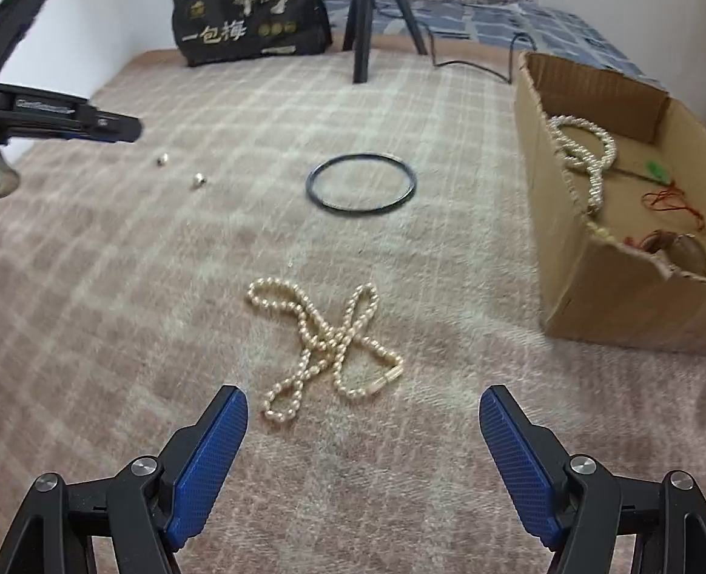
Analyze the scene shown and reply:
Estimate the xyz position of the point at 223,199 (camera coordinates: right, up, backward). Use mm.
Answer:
(-87, 58, -236)

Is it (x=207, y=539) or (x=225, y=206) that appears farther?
(x=225, y=206)

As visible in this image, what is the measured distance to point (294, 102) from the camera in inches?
12.93

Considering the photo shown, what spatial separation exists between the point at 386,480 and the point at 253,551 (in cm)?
5.9

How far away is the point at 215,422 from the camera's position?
3.60 inches

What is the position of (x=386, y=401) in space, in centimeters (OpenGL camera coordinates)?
(1.3, -4.6, -14.6)

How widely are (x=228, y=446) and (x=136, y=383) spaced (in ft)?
0.312

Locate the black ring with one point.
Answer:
(361,184)

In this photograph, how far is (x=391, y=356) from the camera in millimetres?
158

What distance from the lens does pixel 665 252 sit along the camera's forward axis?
15.6 centimetres

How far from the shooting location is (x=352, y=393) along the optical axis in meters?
0.147

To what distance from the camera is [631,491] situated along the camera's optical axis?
58 millimetres

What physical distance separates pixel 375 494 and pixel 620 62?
3.059 feet

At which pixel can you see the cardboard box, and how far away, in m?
[669, 307], 0.115 m

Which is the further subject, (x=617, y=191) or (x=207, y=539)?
(x=617, y=191)

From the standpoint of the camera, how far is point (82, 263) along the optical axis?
213 millimetres

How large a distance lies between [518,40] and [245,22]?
506 mm

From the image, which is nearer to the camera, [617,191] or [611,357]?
[611,357]

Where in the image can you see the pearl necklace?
(324, 344)

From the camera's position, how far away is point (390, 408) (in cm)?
14.4
